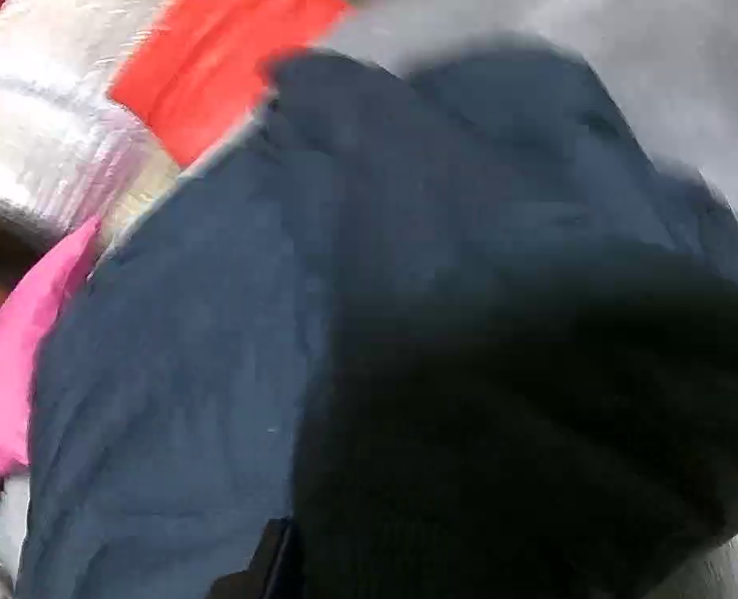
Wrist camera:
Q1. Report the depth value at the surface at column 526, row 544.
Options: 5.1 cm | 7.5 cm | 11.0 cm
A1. 7.5 cm

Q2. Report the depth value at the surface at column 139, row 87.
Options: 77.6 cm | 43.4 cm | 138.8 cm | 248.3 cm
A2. 77.6 cm

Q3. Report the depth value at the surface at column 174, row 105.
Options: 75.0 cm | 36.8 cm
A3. 75.0 cm

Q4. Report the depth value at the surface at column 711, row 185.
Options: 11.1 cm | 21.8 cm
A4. 11.1 cm

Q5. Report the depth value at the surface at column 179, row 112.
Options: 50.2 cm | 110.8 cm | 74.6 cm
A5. 74.6 cm

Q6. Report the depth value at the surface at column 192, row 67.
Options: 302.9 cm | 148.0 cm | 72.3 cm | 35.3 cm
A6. 72.3 cm

